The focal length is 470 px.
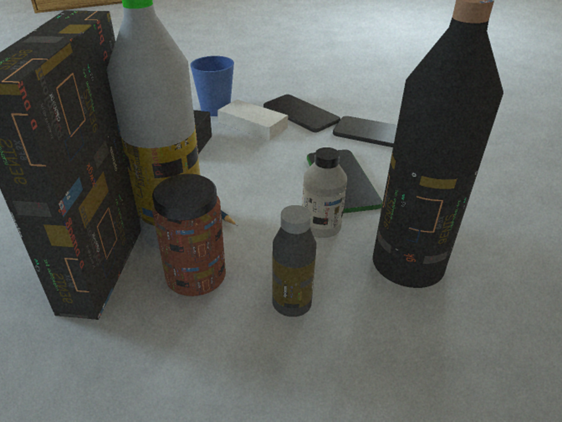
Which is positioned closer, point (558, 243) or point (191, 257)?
point (191, 257)

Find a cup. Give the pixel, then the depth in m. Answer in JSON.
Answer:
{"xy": [213, 82], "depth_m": 0.862}

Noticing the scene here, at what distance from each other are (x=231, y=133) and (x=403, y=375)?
535 mm

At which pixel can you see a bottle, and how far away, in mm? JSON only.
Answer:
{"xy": [293, 263], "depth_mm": 479}

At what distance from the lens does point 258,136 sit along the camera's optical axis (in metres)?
0.849

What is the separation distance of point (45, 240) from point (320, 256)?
0.326 metres

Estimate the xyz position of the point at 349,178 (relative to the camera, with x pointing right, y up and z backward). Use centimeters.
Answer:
(10.6, 5.0, -73.5)

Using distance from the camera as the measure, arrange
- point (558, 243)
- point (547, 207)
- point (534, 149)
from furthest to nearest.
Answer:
point (534, 149) > point (547, 207) > point (558, 243)

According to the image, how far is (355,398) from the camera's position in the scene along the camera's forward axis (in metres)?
0.456

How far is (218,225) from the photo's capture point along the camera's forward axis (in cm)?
51.0

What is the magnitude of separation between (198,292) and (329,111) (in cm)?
52.4

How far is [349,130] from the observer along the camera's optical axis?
0.857 m

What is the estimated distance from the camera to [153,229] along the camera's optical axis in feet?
1.946

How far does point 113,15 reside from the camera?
57.40 inches

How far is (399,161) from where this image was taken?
19.44 inches

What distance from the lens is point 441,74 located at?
16.86 inches

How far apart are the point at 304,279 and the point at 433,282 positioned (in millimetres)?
173

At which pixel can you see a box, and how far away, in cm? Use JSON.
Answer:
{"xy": [252, 119], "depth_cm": 84.7}

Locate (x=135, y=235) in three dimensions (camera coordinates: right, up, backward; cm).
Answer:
(-19.5, -3.3, -62.0)

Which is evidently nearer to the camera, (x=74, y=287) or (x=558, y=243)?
(x=74, y=287)
